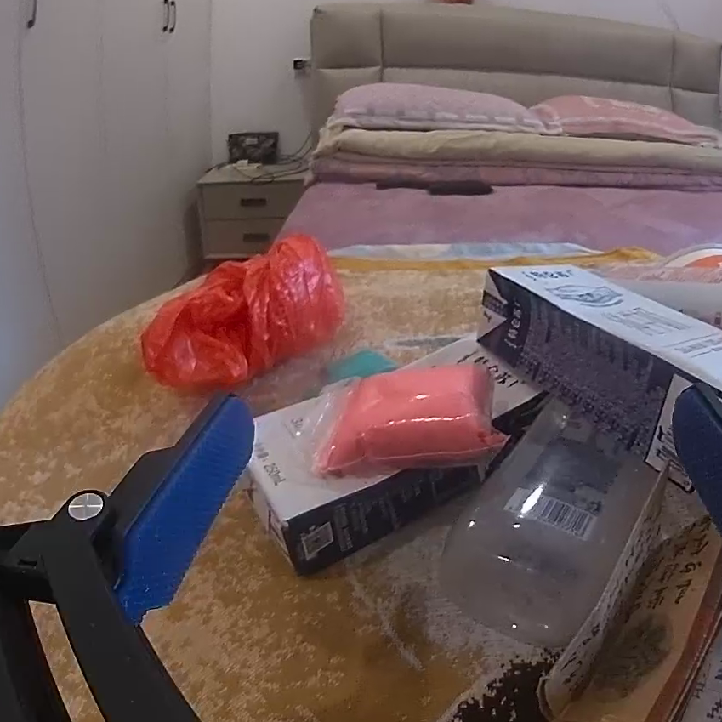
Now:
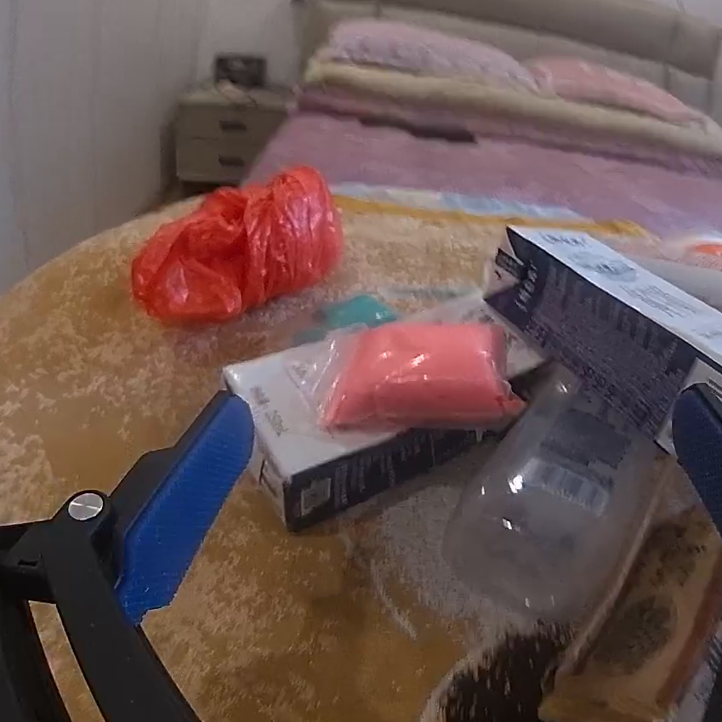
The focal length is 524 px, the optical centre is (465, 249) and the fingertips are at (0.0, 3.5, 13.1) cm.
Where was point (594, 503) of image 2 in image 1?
[581, 528]
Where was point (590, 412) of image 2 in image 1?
[579, 439]
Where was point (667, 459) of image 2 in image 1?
[658, 478]
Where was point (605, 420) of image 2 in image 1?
[594, 445]
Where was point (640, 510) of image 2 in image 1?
[628, 531]
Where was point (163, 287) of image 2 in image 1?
[172, 358]
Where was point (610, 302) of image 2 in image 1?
[586, 329]
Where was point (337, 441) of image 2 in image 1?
[332, 487]
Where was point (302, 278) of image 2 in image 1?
[305, 339]
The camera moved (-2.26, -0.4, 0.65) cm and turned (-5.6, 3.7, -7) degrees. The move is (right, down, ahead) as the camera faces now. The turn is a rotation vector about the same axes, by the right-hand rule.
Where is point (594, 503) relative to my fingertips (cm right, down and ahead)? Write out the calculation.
In image 1: (581, 528)
Lens distortion: large, but it mostly cancels out here
Corrected for the turn = (581, 528) rotated by (5.6, -3.7, 7) degrees = (512, 472)
Disparity in x = 512 - 594 = -82 px
Pixels from centre = 512 - 465 = 47 px
Depth = (focal length · move right - pixels from centre · move ahead) / disparity = (524 · (-2.26) - 47 · 0.65) / (-82) = (-1184.24 - 30.55) / (-82) = -1214.79 / (-82) = 14.8 cm
Right of the camera ≈ 4.0 cm
Down from the camera ≈ 8.0 cm
Offset = (right, down, depth) - fingertips = (4.0, 8.0, 14.8) - (0.0, 3.5, 13.1) = (4.0, 4.5, 1.7) cm
Between the fingers? no
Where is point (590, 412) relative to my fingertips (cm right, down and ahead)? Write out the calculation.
In image 1: (579, 439)
Lens distortion: small
Corrected for the turn = (579, 439) rotated by (5.6, -3.7, 7) degrees = (521, 391)
Disparity in x = 521 - 590 = -69 px
Pixels from centre = 521 - 465 = 56 px
Depth = (focal length · move right - pixels from centre · move ahead) / disparity = (524 · (-2.26) - 56 · 0.65) / (-69) = (-1184.24 - 36.4) / (-69) = -1220.64 / (-69) = 17.7 cm
Right of the camera ≈ 4.5 cm
Down from the camera ≈ 5.8 cm
Offset = (right, down, depth) - fingertips = (4.5, 5.8, 17.7) - (0.0, 3.5, 13.1) = (4.5, 2.3, 4.6) cm
Between the fingers? no
